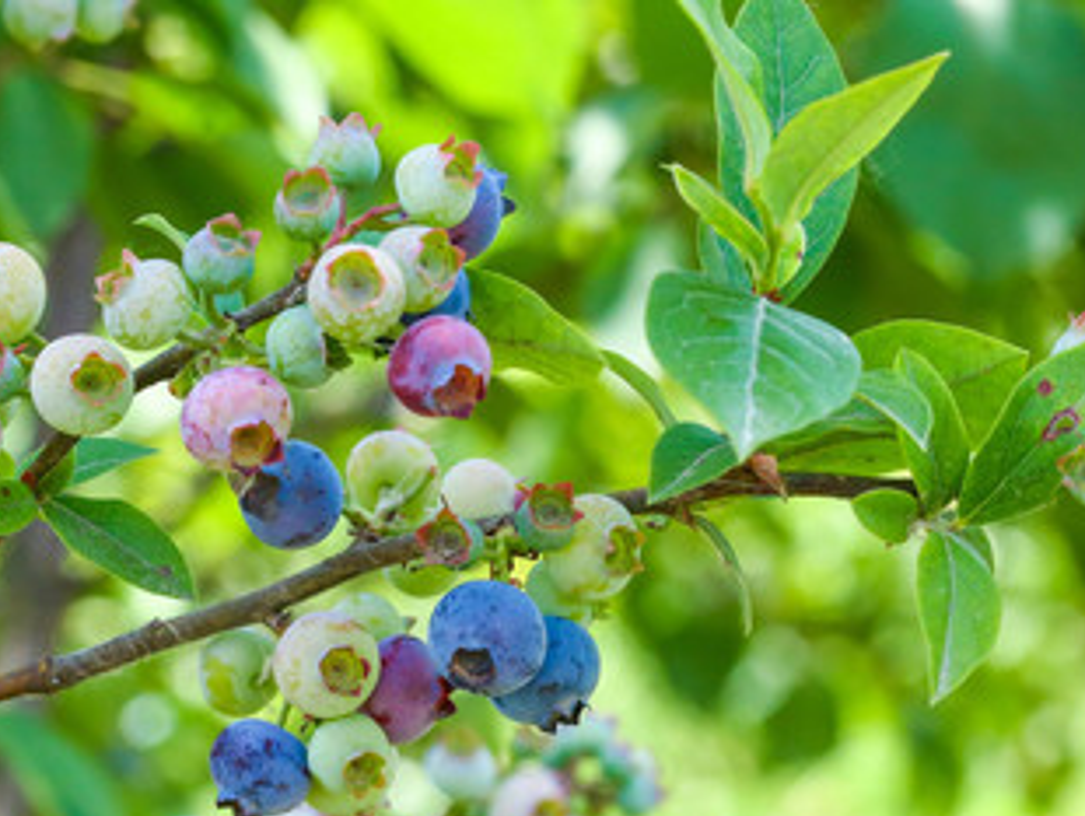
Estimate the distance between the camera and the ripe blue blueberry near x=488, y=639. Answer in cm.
roughly 35.8 centimetres

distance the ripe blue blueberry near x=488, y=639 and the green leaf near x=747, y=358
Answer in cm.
roughly 4.6 centimetres

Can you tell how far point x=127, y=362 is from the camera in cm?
roughly 35.5 centimetres

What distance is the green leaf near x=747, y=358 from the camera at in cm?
roughly 34.8 centimetres

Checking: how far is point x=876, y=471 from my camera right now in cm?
roughly 38.6 centimetres

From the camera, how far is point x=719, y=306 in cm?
roughly 36.1 centimetres

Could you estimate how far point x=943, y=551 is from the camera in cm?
roughly 36.6 centimetres

